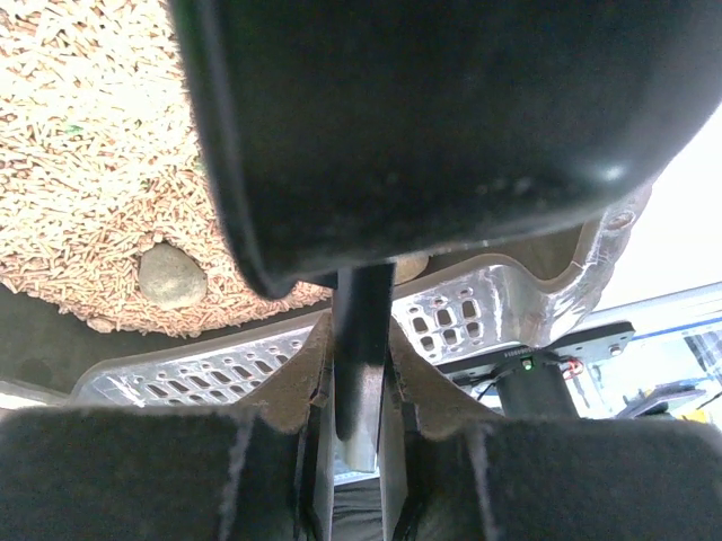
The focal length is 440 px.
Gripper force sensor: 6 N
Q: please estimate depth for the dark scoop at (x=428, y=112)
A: 45mm
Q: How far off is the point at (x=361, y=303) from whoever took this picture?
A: 88mm
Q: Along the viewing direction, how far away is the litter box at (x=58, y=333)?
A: 210mm
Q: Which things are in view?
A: A dark scoop, tan pellets, a rounded lump, a perforated plastic rim, gripper fingers.
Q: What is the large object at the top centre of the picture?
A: It is a dark, smooth object that appears to be a scoop.
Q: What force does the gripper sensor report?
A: The gripper force sensor reports 6 N.
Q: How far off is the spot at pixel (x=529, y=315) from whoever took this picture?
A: 171mm
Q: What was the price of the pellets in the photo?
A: The photo cannot show that.
